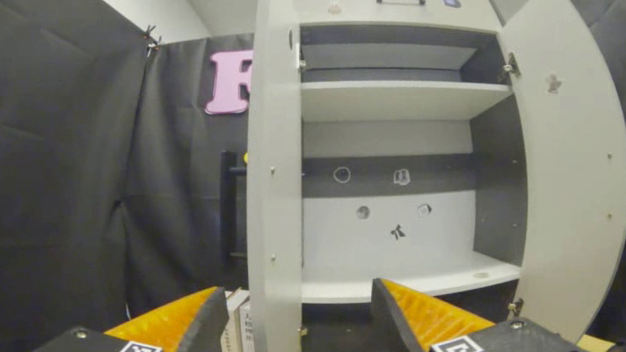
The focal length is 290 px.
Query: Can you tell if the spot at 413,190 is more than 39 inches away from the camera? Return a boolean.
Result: False
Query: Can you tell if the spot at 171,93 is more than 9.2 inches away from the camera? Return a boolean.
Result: True
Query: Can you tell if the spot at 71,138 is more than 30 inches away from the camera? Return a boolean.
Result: False
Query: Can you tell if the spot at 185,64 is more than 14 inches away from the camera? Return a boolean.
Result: True
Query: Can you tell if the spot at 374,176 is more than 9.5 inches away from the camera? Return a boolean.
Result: True
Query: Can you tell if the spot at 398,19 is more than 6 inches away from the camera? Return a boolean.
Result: True
